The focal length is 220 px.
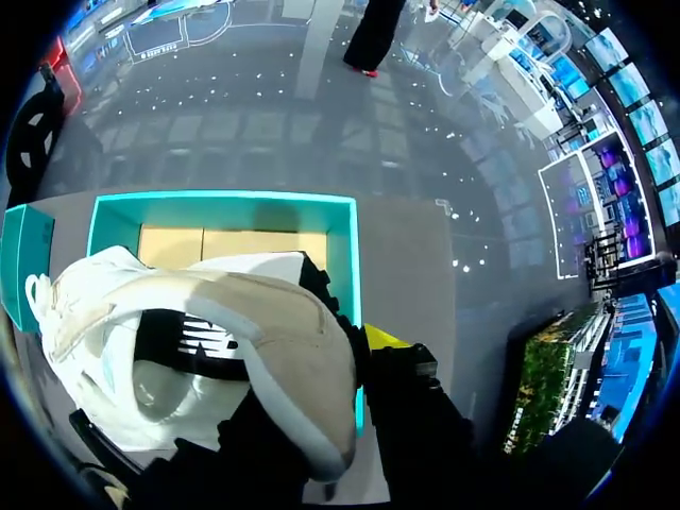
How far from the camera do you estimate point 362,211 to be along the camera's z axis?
1.381 feet

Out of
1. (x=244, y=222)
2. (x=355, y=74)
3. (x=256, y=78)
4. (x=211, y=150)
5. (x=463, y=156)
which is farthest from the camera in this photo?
(x=463, y=156)

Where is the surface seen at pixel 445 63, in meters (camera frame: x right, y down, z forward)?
(0.471, -0.850, 0.718)

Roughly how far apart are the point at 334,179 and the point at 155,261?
0.37m

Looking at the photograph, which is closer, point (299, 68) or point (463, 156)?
point (299, 68)

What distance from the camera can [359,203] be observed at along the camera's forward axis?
1.387 feet

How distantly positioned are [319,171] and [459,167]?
15.45 inches

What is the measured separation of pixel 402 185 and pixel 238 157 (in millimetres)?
339

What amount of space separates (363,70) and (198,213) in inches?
23.67

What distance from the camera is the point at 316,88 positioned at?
1.499 ft

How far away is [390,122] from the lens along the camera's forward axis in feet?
1.62

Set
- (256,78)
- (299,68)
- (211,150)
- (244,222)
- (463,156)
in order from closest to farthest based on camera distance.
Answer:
(244,222) < (211,150) < (256,78) < (299,68) < (463,156)

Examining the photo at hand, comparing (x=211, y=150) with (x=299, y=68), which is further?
(x=299, y=68)

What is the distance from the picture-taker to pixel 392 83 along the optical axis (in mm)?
542

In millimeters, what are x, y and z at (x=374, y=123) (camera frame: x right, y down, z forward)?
(70, -288, 479)

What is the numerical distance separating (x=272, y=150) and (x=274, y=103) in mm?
137

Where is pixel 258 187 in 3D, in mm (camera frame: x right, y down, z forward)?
(-154, -103, 375)

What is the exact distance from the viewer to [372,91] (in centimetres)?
50.7

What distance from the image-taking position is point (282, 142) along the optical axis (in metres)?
0.40

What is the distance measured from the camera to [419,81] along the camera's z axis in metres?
0.59

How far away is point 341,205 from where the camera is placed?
26.3 centimetres

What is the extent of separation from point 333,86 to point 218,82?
30.0 centimetres

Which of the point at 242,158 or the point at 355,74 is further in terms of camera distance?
the point at 355,74
